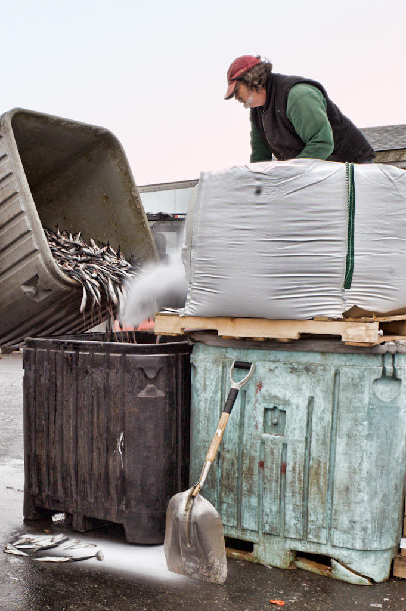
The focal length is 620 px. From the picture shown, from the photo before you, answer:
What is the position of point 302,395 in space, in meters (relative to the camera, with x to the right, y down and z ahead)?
(0.52, 0.47, 3.27)

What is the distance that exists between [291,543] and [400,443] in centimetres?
78

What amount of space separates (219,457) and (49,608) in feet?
3.80

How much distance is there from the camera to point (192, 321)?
3564mm

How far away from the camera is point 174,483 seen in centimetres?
365

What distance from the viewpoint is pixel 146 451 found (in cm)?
353

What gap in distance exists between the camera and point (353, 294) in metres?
3.12

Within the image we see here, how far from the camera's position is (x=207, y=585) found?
3.18m

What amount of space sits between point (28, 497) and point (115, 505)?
0.77 m

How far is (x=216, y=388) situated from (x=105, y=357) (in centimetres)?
67

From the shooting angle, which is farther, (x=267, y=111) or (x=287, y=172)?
(x=267, y=111)

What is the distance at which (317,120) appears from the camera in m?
3.54

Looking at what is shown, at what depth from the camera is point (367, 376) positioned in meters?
3.13

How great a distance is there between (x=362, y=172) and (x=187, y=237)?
1001mm

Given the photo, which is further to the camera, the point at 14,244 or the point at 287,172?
the point at 14,244

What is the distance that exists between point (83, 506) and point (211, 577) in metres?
0.98

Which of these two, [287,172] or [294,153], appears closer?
[287,172]

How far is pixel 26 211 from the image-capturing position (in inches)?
172

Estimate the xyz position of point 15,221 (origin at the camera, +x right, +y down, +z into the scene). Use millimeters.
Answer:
(-1335, -600, 4434)

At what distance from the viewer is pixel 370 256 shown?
309cm

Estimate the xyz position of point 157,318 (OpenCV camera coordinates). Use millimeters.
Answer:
(-270, 76, 3717)
